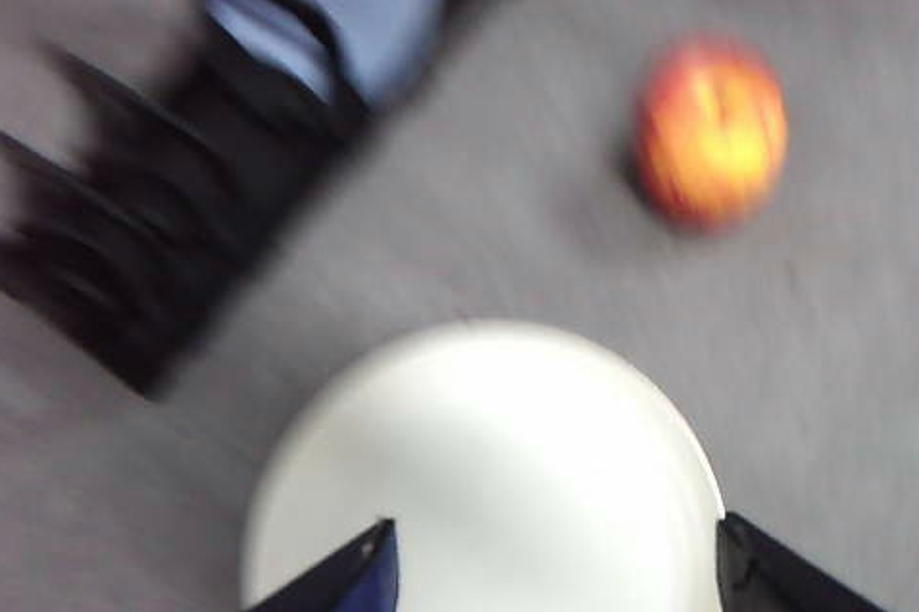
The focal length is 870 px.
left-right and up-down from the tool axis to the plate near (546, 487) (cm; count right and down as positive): [-0.5, 12.0]
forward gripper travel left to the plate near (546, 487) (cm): 24.2
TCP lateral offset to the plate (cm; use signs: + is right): -0.5
